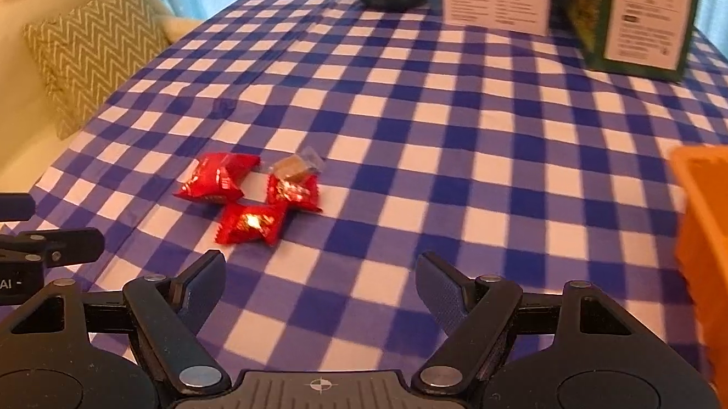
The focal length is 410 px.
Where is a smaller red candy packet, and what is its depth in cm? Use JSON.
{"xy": [243, 222], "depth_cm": 26.1}
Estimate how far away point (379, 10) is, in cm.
53.7
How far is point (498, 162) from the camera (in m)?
0.286
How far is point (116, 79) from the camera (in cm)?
106.5
